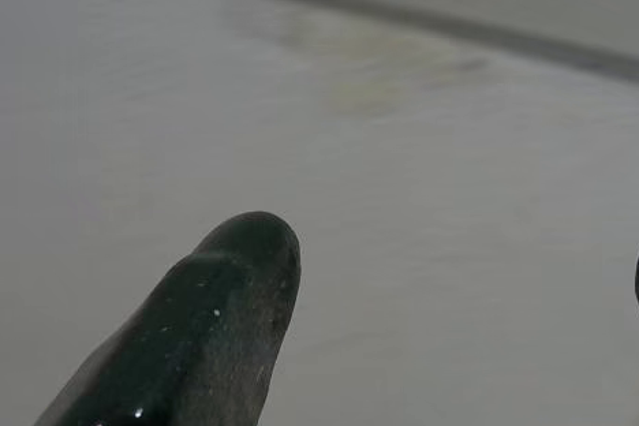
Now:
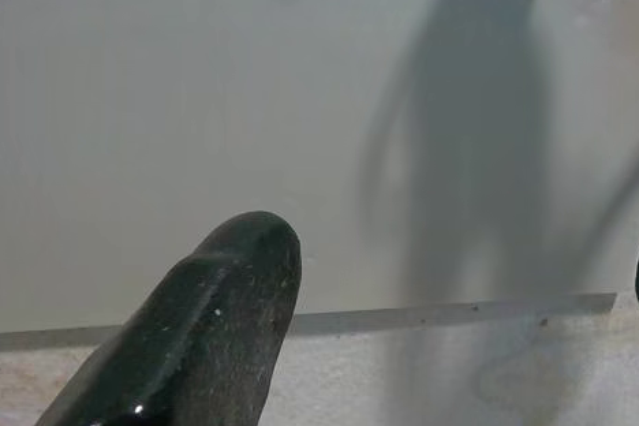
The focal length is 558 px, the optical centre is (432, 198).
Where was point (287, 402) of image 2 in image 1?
[522, 155]
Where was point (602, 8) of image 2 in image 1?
out of view
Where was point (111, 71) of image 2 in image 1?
out of view
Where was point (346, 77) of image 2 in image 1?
out of view
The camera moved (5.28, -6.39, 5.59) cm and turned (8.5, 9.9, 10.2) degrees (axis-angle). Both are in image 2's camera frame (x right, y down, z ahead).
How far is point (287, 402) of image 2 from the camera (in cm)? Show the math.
In image 1: (522, 155)
Lens distortion: small
Without the rotation = (522, 155) rotated by (-8.5, -9.9, -10.2) degrees = (424, 231)
Disparity in y = 231 - 402 = -171 px
Pixels from centre = 231 - 198 = 33 px
Depth = (focal length × move down - pixels from centre × move ahead) / disparity = (558 × (-6.39) - 33 × 5.59) / (-171) = (-3565.62 - 184.47) / (-171) = -3750.09 / (-171) = 21.9 cm
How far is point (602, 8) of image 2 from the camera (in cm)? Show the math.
In image 1: out of view, so can't triangulate
Depth ≈ 19.1 cm
